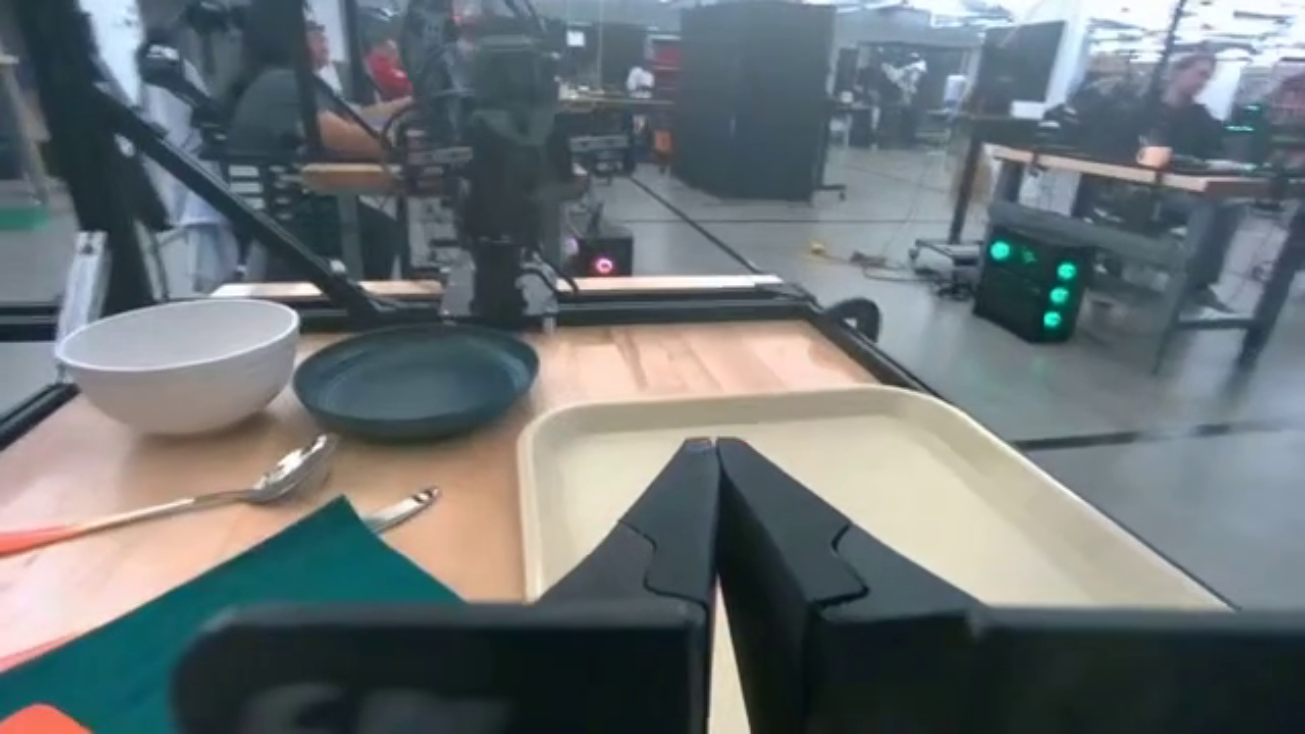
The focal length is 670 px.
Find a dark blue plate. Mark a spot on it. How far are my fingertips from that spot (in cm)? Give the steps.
Where the fingertips would meet: at (713, 479), depth: about 10.9 cm
Dark blue plate: at (410, 384), depth: about 57.5 cm
Ahead = object depth - fingertip depth = 57.5 - 10.9 = 46.6 cm
Right of the fingertips: about -21.7 cm
Down from the fingertips: about -0.2 cm
Distance = sqrt(ahead^2 + right^2 + down^2) = sqrt(46.6^2 + (-21.7)^2 + (-0.2)^2) = 51.4 cm
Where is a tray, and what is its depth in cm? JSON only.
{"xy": [941, 490], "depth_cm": 46.7}
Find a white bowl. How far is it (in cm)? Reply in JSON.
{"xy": [178, 365], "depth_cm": 43.2}
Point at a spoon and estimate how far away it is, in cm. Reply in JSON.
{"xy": [296, 476], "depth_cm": 42.3}
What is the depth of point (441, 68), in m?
0.522
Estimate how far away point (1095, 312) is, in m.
3.294
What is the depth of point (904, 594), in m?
0.061
